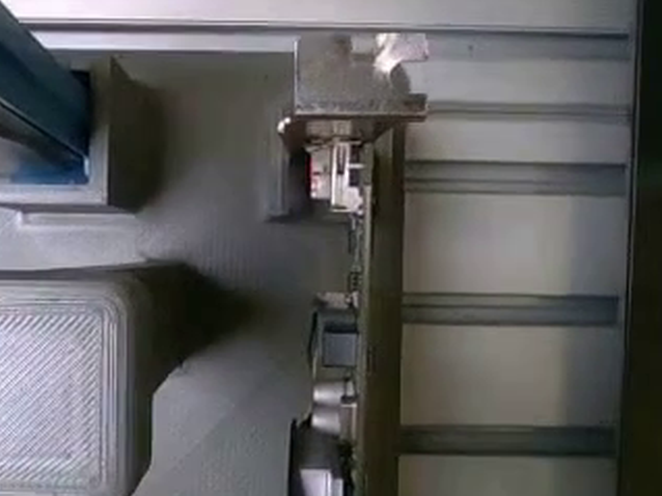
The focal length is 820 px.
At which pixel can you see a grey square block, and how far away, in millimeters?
[19, 395], 94 millimeters

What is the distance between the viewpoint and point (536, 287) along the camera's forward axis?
0.808ft

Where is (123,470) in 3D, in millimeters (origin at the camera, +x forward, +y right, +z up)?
(96, -25, -27)

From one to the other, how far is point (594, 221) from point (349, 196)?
0.110 metres

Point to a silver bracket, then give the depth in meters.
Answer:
[347,90], 0.116 meters

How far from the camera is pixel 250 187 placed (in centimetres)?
23.5

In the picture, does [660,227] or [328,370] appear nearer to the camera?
[328,370]

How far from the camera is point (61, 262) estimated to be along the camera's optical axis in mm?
230

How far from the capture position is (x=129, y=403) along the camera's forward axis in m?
0.096

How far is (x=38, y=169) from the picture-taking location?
0.206 m

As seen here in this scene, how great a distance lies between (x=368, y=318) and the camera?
16.4 cm

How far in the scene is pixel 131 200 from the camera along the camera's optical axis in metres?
0.220

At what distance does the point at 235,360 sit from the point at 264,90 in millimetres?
78

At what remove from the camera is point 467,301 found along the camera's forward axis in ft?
0.804

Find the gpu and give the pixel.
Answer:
(376, 382)

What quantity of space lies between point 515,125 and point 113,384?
0.587 ft

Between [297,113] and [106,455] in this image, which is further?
[297,113]

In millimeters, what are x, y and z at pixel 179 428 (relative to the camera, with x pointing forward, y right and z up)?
(232, -44, -52)

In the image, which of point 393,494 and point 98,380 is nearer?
point 98,380
